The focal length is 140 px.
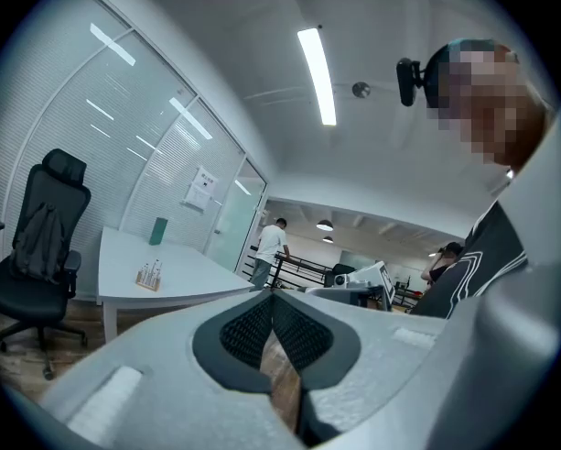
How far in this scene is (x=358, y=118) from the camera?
6.609 feet

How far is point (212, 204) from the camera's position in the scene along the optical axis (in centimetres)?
178.7

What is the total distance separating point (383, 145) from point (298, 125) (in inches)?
73.79

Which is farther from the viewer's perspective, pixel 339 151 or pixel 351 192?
pixel 339 151

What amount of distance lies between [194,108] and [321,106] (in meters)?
1.557

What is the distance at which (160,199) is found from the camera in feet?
3.731

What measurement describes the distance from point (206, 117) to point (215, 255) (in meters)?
1.957

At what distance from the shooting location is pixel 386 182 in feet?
7.241

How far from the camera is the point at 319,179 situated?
2710 millimetres

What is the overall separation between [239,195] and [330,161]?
6.778 ft

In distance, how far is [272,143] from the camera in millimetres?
2677

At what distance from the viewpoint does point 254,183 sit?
2590mm

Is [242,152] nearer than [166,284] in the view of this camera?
No

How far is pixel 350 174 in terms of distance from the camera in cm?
252.2

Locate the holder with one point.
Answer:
(147, 279)

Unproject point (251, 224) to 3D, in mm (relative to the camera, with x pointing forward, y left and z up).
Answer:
(2731, 587, 18)

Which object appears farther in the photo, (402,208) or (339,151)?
(339,151)

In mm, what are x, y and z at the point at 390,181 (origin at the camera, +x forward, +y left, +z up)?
(2187, -2100, 807)
